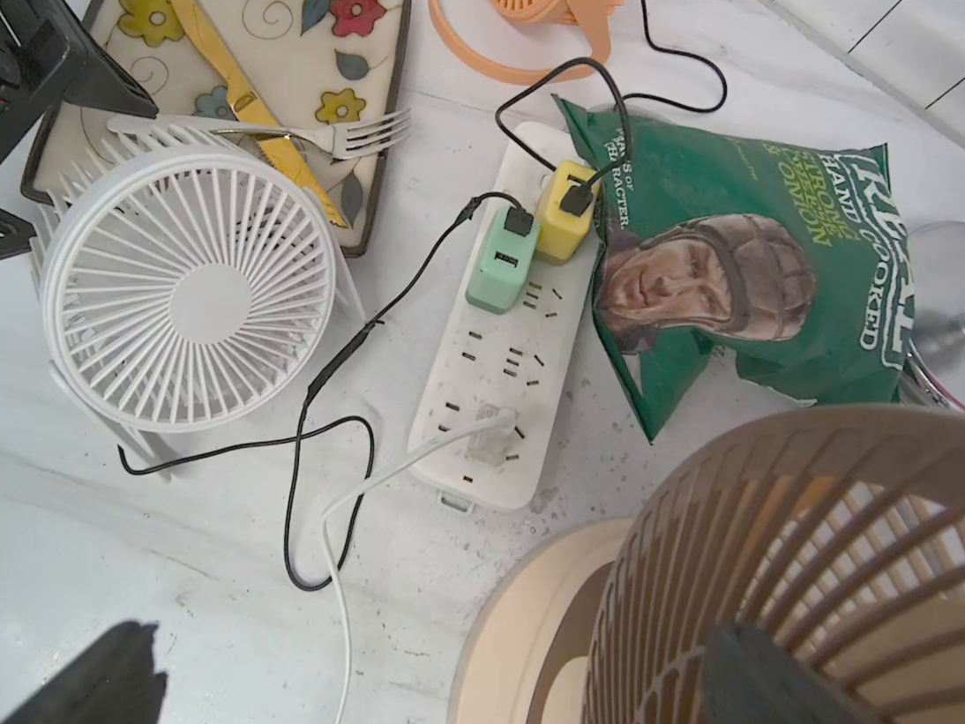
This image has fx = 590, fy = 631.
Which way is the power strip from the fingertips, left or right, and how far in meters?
0.025 right
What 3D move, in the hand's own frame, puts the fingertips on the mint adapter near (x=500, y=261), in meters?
0.027 right; 0.028 down; 0.229 forward
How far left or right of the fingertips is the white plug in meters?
0.025 right
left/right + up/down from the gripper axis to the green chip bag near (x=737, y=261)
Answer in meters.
0.154 right; 0.029 down
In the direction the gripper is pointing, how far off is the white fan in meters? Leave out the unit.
0.176
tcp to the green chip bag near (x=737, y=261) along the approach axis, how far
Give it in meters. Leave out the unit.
0.233
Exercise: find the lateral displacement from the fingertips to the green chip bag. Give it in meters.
0.154 right
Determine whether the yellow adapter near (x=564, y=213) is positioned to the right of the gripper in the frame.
Yes.
